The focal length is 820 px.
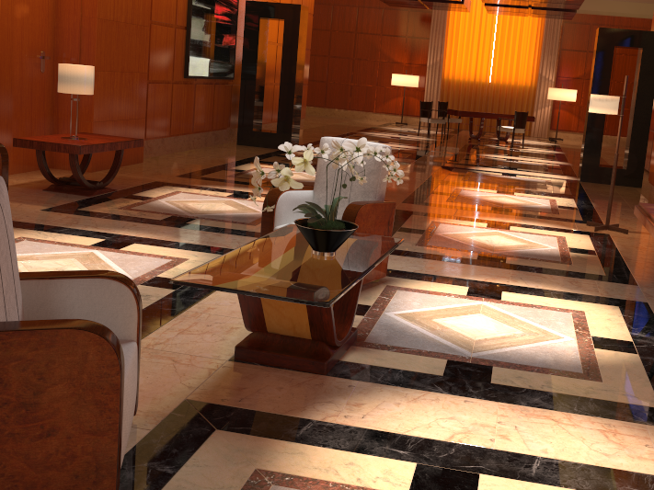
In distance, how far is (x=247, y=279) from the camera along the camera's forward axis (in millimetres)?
3648

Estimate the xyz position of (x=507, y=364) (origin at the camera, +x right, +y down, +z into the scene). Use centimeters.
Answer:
(94, 63, 426)

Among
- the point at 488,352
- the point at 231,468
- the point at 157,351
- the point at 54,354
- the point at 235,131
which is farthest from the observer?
the point at 235,131

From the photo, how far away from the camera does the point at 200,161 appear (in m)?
11.7

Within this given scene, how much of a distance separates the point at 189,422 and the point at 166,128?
907 centimetres

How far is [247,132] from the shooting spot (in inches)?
563

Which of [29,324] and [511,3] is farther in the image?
[511,3]

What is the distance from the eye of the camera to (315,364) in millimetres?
3949

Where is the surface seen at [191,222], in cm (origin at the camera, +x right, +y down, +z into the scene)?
(-120, -21, 733)

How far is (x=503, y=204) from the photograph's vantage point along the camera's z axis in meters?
9.89

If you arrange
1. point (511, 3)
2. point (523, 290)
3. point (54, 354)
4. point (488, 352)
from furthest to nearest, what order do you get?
point (511, 3) > point (523, 290) > point (488, 352) > point (54, 354)

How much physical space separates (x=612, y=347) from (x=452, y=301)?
1.12m

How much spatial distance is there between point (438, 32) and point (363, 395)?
71.9 ft

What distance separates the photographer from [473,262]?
6583mm

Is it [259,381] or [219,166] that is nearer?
[259,381]

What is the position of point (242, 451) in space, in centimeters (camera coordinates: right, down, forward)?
(-31, 77, 313)

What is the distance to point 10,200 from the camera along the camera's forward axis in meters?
7.66

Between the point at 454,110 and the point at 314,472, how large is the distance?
57.2 ft

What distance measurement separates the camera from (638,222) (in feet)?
30.5

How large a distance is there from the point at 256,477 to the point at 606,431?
5.13ft

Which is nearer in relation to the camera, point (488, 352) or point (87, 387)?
point (87, 387)

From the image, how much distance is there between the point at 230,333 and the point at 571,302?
2472mm

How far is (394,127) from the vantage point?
23.0 m
